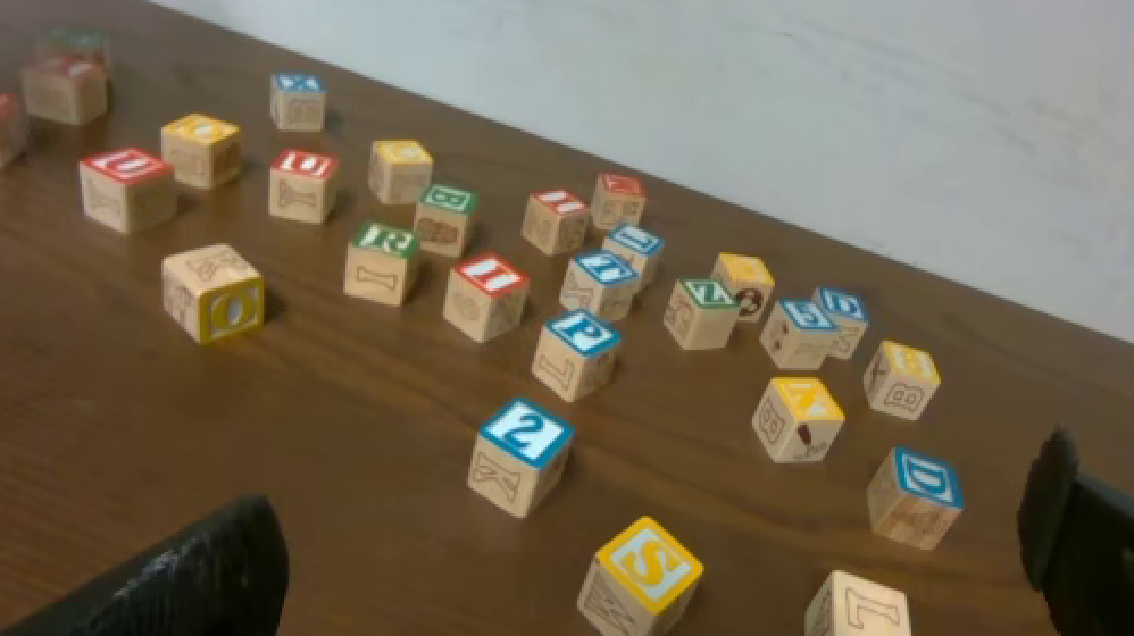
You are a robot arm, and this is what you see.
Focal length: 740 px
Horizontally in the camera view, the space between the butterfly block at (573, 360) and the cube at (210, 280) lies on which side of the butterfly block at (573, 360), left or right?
left
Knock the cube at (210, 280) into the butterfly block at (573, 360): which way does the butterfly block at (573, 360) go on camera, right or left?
right
